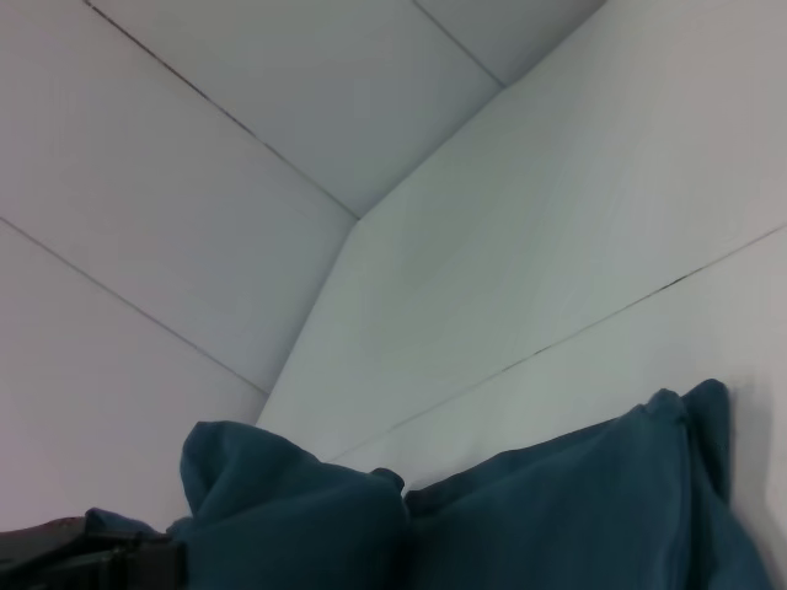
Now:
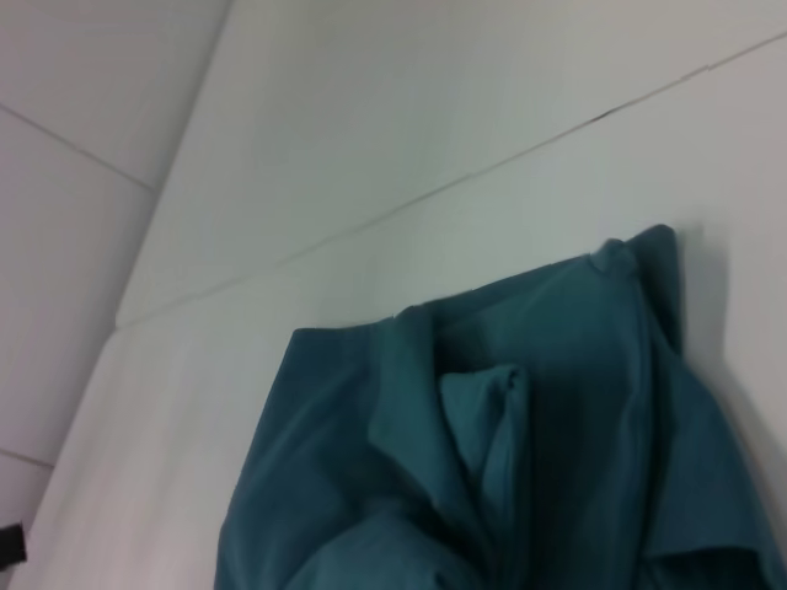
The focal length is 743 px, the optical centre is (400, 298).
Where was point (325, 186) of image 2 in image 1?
[420, 369]
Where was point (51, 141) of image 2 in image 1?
[182, 344]
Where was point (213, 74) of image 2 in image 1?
[328, 292]
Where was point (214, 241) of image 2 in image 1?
[315, 429]
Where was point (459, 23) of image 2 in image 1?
[544, 227]
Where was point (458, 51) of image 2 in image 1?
[543, 248]
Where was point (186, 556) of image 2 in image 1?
out of view
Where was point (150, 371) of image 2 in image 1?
hidden
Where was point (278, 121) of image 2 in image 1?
[382, 321]
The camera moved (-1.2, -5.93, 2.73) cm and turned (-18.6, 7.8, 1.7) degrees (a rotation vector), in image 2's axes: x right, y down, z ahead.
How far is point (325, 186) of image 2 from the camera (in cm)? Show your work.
In image 1: (420, 369)
Lens distortion: small
With the camera's turn undone = (420, 369) rotated by (18.6, -7.8, -1.7) degrees = (315, 125)
Shift in y = 125 − 186 = -61 px
Pixels from centre = 125 − 298 = -173 px
Depth = (focal length × move down − pixels from centre × move ahead) ÷ shift = (743 × (-5.93) − (-173) × 2.73) ÷ (-61) = (-4405.99 − (-472.29)) ÷ (-61) = -3933.7 ÷ (-61) = 64.5 cm
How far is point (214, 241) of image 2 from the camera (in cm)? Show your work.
In image 1: (315, 429)
Lens distortion: small
With the camera's turn undone = (315, 429) rotated by (18.6, -7.8, -1.7) degrees = (210, 190)
Shift in y = 190 − 241 = -51 px
Pixels from centre = 190 − 298 = -108 px
Depth = (focal length × move down − pixels from centre × move ahead) ÷ shift = (743 × (-5.93) − (-108) × 2.73) ÷ (-51) = (-4405.99 − (-294.84)) ÷ (-51) = -4111.15 ÷ (-51) = 80.6 cm
